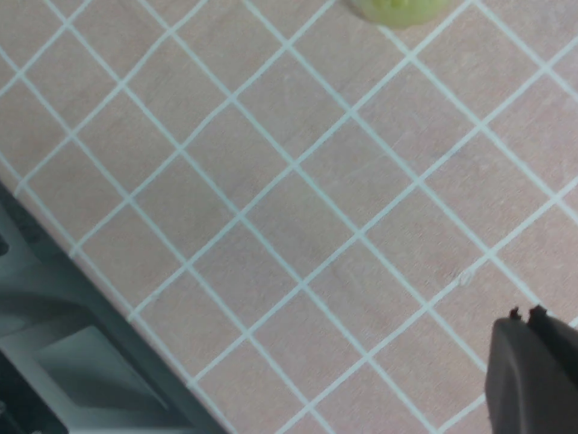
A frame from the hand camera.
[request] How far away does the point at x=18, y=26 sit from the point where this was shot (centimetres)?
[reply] Somewhere near 31.4 centimetres.
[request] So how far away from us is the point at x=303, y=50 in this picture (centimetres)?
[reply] About 27.8 centimetres from the camera.
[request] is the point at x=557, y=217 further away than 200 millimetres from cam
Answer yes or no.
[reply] yes
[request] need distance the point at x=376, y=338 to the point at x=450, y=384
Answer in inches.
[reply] The distance is about 1.6 inches.
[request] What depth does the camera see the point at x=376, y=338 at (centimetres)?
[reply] 27.0 centimetres or so.
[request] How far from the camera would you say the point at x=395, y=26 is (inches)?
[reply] Looks like 10.6 inches.
